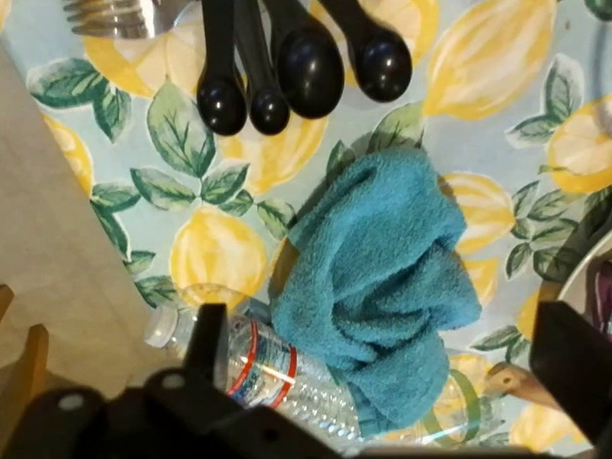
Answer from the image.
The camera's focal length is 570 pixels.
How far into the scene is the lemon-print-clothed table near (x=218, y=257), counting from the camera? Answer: Approximately 39.7 cm.
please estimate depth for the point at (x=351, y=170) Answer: Approximately 35.7 cm.
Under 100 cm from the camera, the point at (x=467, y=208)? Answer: Yes.
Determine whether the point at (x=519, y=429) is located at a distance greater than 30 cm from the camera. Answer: Yes.
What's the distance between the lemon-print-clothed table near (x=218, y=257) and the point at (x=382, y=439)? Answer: Approximately 22.0 cm.
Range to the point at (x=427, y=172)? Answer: Approximately 36.1 cm.
